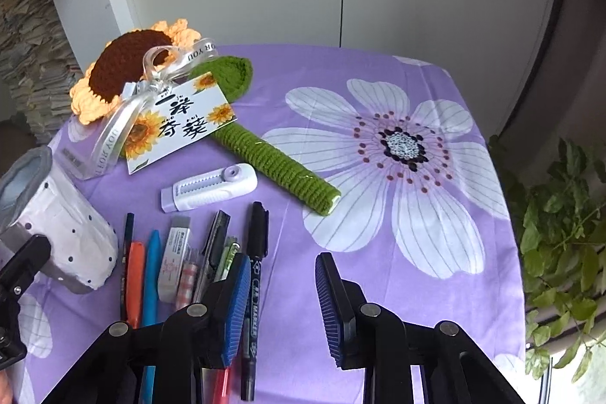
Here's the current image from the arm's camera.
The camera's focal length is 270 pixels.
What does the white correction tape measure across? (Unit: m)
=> 0.027 metres
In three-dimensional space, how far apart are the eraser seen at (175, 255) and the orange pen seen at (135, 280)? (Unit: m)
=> 0.037 metres
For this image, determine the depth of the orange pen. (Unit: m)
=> 0.161 metres
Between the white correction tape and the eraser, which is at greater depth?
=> The white correction tape
